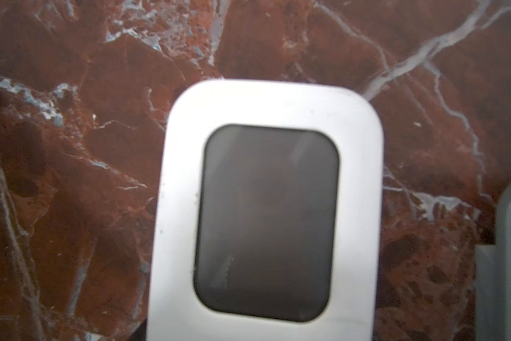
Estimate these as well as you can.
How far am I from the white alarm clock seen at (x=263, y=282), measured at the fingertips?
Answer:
1.1 inches.
